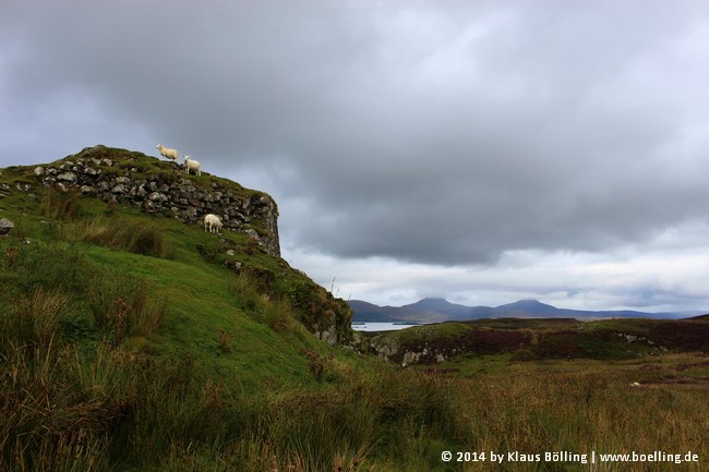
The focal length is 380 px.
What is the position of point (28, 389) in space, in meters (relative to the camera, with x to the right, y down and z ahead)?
(-3.08, 1.46, 3.62)

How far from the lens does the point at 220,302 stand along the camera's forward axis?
10734 mm

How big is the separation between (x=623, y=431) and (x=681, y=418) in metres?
3.81

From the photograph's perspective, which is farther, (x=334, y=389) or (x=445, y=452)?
(x=334, y=389)

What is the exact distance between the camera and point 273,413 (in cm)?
497

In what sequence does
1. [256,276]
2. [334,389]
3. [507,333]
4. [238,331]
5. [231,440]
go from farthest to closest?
[507,333], [256,276], [238,331], [334,389], [231,440]

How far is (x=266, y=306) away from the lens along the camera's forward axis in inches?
472

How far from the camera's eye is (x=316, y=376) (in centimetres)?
905

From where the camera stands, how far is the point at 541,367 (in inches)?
1698

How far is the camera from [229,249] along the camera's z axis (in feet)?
67.9

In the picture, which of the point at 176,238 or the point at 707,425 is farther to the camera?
the point at 176,238

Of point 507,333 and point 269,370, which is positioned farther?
point 507,333

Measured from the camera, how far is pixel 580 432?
604 cm

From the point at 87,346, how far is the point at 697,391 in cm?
2733

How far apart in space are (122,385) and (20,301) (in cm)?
275

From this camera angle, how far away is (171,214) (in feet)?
77.1

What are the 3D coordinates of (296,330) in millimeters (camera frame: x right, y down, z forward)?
(-1804, 2934, 11836)

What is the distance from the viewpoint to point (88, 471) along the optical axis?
2.81 metres

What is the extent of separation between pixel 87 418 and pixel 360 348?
19856mm

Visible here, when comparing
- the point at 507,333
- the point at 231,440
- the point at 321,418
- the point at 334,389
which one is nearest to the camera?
the point at 231,440

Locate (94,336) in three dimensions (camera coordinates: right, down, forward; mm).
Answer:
(-4132, 1594, 6082)

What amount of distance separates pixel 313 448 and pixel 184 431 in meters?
1.50

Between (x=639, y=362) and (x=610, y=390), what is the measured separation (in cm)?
3762
